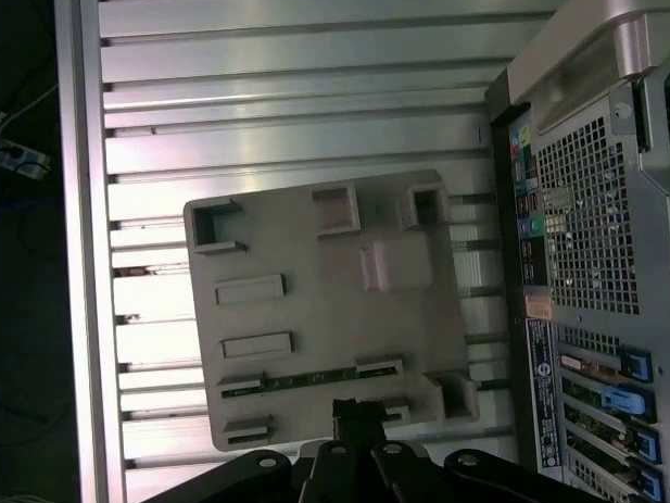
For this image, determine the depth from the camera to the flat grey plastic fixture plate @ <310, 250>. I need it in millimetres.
353 mm or so.

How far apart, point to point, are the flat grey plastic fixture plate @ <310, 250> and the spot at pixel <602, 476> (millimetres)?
258 mm or so.

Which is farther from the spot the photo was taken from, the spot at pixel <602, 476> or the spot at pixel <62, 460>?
I think the spot at pixel <62, 460>.

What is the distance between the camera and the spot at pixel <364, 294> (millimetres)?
Looks like 353 mm.

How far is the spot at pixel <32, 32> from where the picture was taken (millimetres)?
1184 mm or so.

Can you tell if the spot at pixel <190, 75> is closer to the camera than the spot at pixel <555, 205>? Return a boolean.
False

